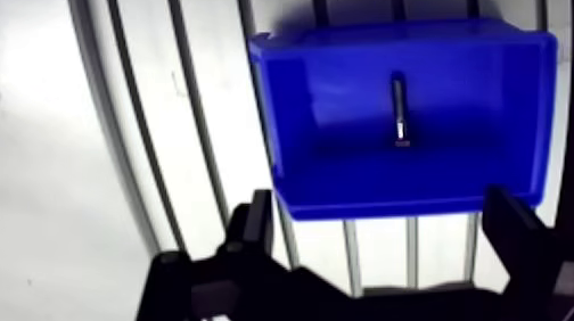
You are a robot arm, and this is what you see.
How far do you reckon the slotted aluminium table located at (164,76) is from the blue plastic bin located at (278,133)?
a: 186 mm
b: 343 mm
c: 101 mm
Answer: c
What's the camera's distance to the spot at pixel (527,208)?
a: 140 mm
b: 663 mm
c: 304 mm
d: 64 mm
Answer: a
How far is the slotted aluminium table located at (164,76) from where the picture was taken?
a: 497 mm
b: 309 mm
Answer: b
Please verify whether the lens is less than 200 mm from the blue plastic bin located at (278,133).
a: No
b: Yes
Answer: a
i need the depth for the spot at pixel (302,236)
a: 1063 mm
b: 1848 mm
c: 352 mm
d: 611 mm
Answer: c
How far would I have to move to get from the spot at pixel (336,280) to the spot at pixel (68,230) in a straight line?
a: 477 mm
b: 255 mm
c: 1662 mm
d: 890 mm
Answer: b
